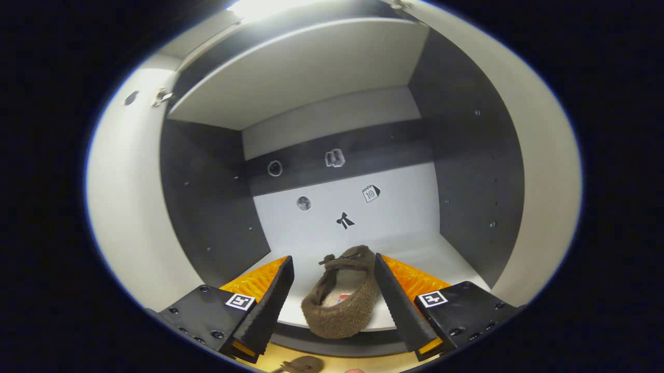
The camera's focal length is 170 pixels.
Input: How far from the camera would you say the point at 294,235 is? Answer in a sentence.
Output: I'd say 46.6 cm.
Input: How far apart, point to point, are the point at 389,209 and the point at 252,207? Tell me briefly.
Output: 39.4 cm
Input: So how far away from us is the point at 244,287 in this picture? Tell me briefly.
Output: Depth: 8.1 cm.
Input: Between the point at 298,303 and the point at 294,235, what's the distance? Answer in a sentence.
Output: The distance is about 25.7 cm.
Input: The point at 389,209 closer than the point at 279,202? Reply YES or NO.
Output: YES.
